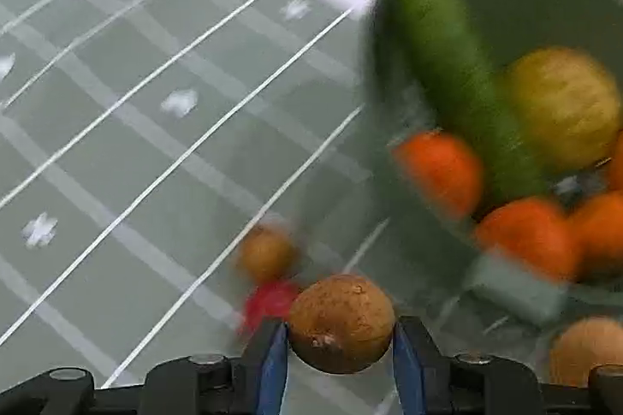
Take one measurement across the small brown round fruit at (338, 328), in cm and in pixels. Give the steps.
True size ≈ 2.5 cm
Opposite edges: (327, 373), (352, 273)
Size in pixels = √((352 − 327)² + (373 − 273)²) = 103 px
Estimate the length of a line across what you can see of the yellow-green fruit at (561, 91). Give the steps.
True size ≈ 6.8 cm
Opposite edges: (542, 49), (597, 169)
Size in pixels = √((597 − 542)² + (169 − 49)²) = 132 px
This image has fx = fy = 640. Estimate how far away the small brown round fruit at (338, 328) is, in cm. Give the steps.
Distance from the camera = focal length × true size / size in pixels = 640 × 2.5 / 103 = 15.5 cm
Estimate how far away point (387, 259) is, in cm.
29.4
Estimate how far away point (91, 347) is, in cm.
24.3
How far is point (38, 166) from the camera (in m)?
0.281
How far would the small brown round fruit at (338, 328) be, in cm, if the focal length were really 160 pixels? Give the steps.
Distance from the camera = focal length × true size / size in pixels = 160 × 2.5 / 103 = 3.9 cm
